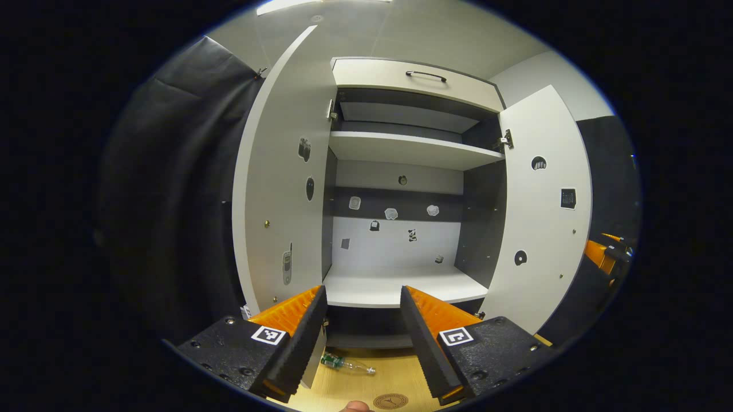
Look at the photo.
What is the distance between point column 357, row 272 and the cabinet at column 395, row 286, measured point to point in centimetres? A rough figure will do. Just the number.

15

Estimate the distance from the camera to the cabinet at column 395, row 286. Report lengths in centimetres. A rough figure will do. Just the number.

48

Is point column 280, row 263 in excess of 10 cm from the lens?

yes

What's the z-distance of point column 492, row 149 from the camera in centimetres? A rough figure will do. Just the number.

42

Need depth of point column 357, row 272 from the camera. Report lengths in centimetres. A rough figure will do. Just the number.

57

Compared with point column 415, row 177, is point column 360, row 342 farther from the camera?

no

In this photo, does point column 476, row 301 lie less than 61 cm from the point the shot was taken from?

yes

